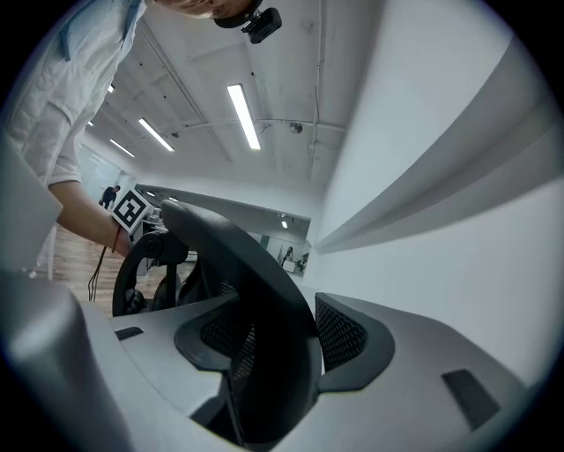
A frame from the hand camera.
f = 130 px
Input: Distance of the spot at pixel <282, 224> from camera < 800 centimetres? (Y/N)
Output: Y
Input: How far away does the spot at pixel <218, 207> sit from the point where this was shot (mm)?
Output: 5431
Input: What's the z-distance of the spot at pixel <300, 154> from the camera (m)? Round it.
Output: 2.65
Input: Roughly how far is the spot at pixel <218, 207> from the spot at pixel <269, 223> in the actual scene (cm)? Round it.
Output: 237
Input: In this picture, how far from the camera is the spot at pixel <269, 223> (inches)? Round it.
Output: 216
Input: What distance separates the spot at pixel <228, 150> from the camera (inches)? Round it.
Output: 125
